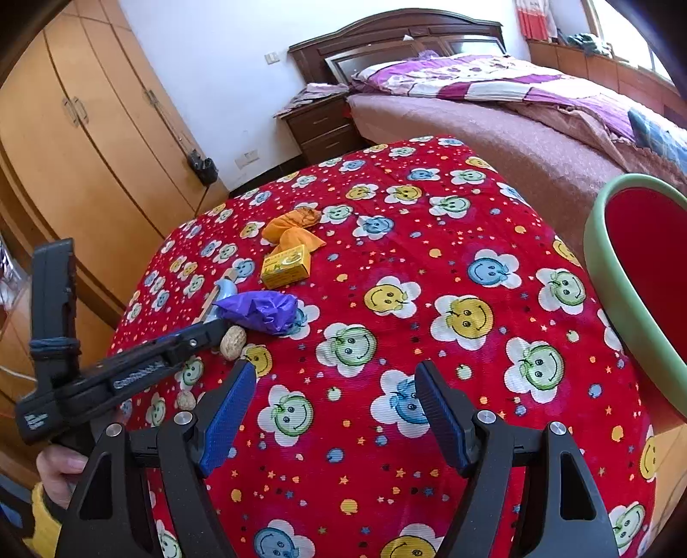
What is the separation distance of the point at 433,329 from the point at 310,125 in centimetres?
170.9

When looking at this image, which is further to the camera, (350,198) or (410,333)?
(350,198)

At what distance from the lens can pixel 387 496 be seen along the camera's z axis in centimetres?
10.0

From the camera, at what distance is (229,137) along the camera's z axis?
63.27 inches

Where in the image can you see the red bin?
(644, 274)

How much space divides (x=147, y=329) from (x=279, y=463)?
0.26 metres

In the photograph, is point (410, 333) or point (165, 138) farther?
point (165, 138)

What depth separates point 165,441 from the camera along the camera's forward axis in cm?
5.8

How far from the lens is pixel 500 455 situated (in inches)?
2.10

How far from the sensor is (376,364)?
0.15m

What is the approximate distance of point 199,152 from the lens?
4.997 ft

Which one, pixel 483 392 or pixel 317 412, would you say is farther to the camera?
pixel 317 412

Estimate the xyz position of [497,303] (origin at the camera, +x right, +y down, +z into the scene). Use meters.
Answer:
(0.097, 0.006, 0.140)

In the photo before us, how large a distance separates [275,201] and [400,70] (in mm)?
1524

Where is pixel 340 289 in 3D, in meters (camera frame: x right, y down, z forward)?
(0.002, -0.003, 0.198)

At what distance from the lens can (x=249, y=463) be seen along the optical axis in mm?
133

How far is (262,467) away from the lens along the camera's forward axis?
0.426 ft

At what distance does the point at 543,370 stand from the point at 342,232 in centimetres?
20.0
